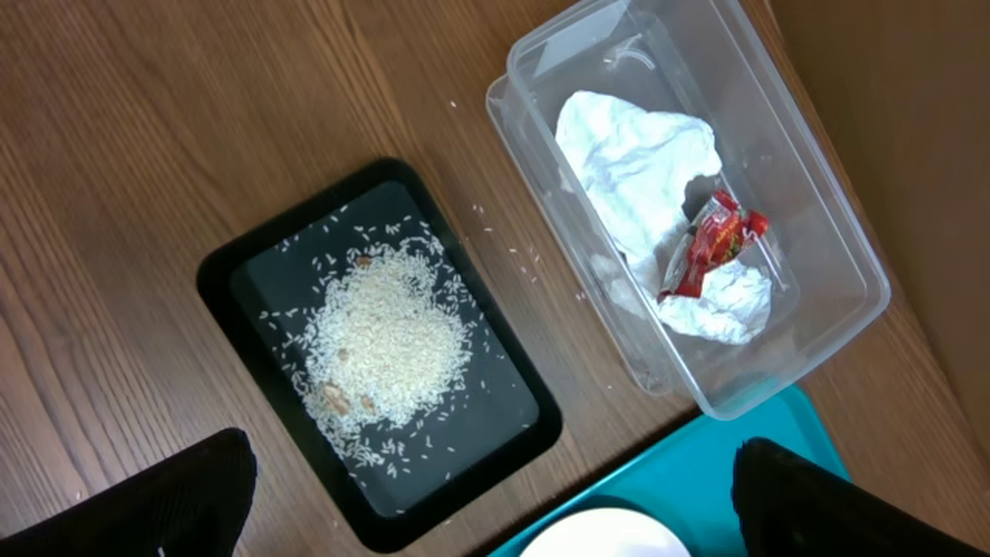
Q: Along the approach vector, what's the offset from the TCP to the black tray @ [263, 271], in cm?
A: 30.0
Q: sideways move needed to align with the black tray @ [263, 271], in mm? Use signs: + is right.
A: -192
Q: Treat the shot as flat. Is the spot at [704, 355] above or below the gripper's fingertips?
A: above
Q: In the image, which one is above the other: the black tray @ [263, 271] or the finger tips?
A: the black tray @ [263, 271]
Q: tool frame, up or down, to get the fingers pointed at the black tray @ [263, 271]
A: down
